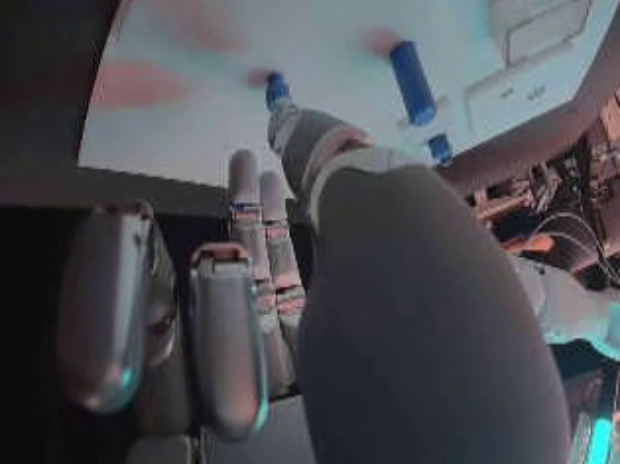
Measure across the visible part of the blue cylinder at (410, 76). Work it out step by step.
Physical size: about 4.2 cm
Opposite edges: (400, 45), (426, 125)
Size in pixels = sqrt((426 - 400)^2 + (125 - 45)^2) = 84 px
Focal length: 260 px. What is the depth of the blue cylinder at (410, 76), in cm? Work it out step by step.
Distance = focal length * physical size / size in pixels = 260 * 4.2 / 84 = 13.0 cm
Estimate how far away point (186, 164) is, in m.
0.193
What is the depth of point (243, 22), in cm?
10.5
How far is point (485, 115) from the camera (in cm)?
25.1
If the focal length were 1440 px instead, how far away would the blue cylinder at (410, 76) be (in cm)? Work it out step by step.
Distance = focal length * physical size / size in pixels = 1440 * 4.2 / 84 = 72.0 cm
